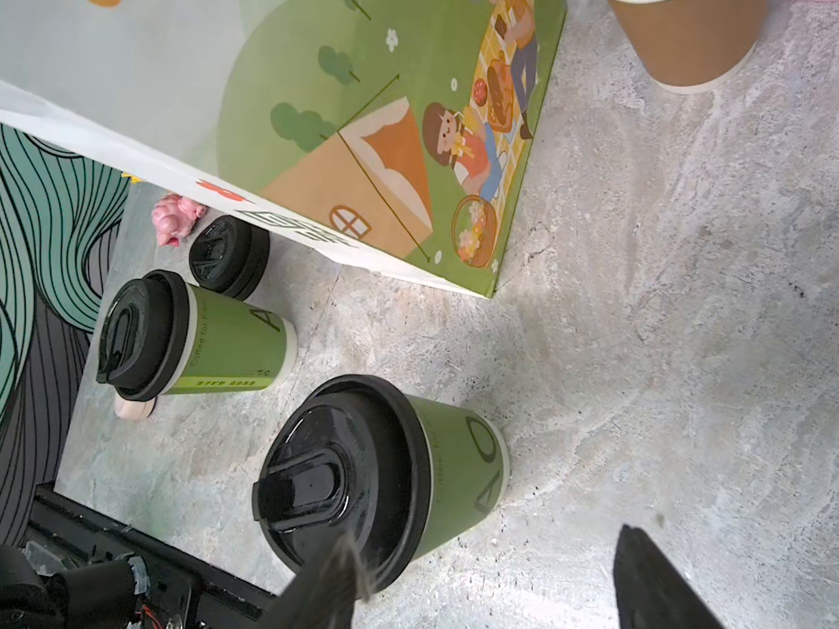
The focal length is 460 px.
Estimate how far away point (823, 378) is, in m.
0.215
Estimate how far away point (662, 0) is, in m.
0.200
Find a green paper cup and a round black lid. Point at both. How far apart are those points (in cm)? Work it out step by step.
Green paper cup: pixel (184, 339), depth: about 31.6 cm
Round black lid: pixel (139, 319), depth: about 31.4 cm
Gap across the image: about 3.3 cm
Depth gap = 31.6 - 31.4 = 0.2 cm
Straight-line distance = sqrt(gap across the image^2 + depth gap^2) = sqrt(3.3^2 + 0.2^2) = 3.3 cm
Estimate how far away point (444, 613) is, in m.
0.285
